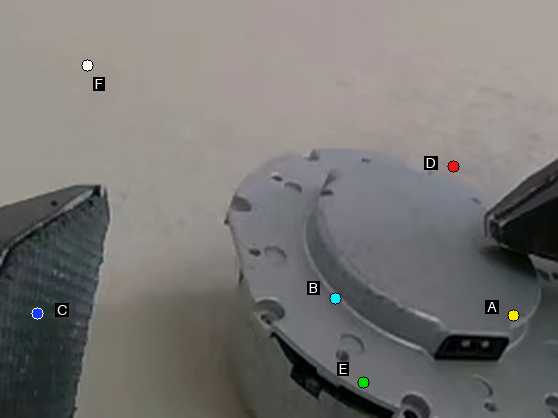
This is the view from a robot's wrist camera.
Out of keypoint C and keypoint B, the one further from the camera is keypoint B.
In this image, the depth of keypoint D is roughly 30.3 centimeters.
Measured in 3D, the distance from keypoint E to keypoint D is 15.9 centimeters.
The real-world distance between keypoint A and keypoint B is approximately 3.7 centimeters.
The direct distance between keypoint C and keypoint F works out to 24.7 centimeters.
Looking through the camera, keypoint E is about 15.9 centimeters away.
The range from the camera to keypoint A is 17.5 centimeters.
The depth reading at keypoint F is 31.5 centimeters.
